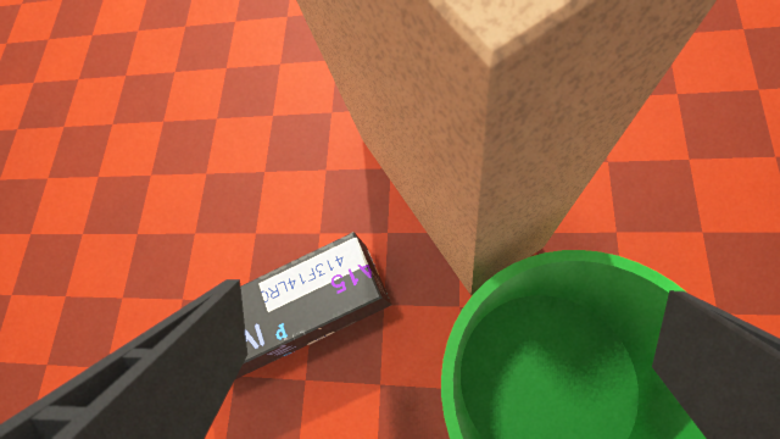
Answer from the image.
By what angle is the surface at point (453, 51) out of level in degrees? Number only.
90
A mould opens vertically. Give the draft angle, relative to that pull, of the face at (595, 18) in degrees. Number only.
0
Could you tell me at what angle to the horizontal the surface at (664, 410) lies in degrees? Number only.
88
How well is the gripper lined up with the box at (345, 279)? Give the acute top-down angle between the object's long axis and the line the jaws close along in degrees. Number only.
26
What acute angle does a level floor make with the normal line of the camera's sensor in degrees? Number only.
70
